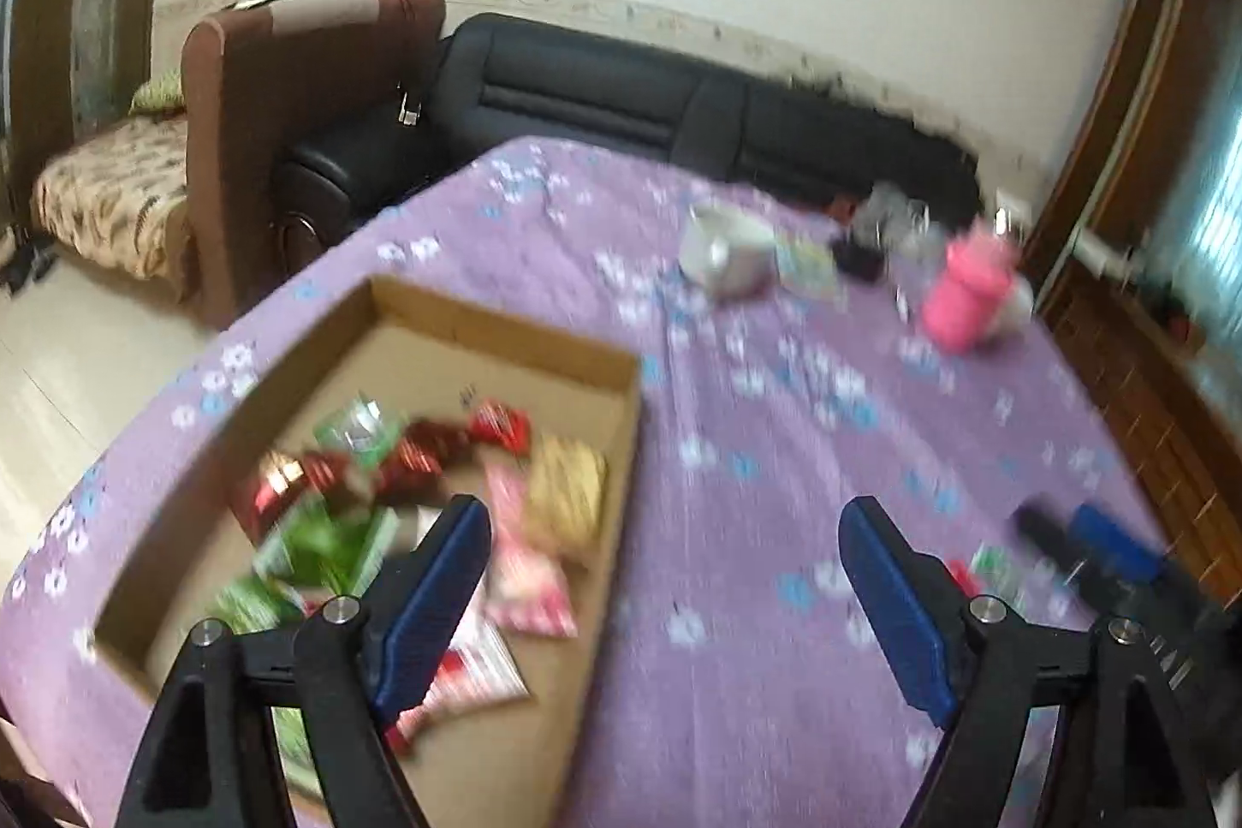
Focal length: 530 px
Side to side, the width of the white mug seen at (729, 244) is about 8.6 cm.
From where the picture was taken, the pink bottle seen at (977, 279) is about 49.3 cm away.
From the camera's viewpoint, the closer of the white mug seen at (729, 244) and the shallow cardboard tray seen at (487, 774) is the shallow cardboard tray.
